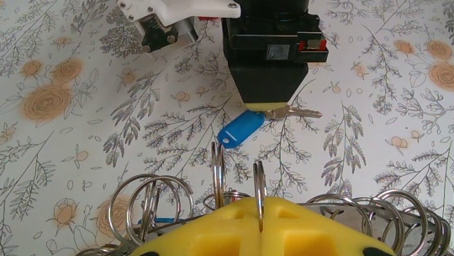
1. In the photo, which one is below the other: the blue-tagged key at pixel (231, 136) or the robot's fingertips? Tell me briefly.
The robot's fingertips appear below the blue-tagged key at pixel (231, 136) in the photo.
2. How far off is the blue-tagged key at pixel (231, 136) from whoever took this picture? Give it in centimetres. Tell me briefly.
About 27.6 cm.
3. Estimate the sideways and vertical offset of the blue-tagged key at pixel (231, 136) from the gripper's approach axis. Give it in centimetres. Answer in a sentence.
Go 2.1 cm left and 8.2 cm down.
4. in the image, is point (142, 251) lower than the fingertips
Yes.
